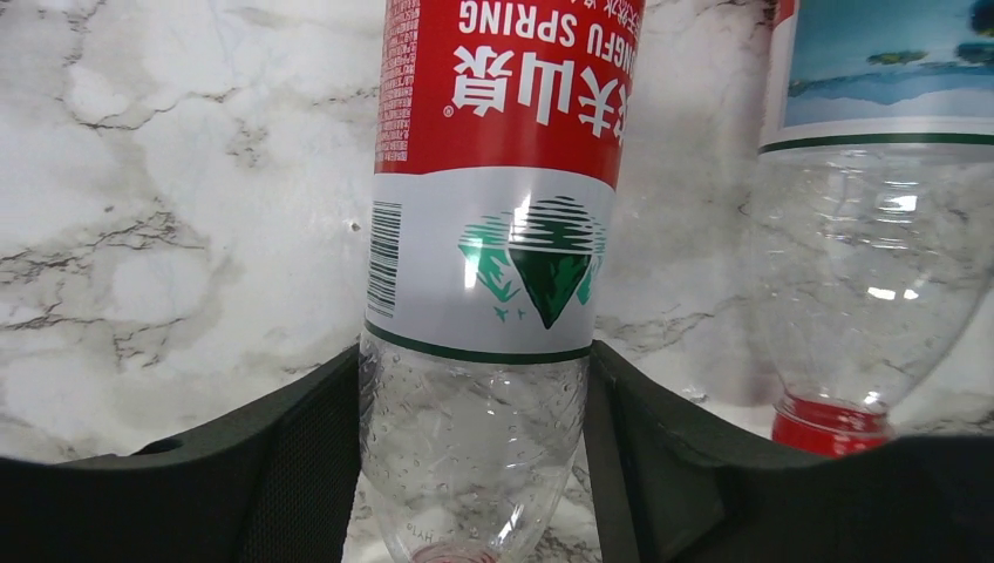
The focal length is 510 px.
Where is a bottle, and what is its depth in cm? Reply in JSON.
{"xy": [505, 85], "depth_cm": 9.4}
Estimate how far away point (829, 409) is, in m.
0.155
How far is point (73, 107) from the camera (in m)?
0.172
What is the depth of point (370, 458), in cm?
12.0
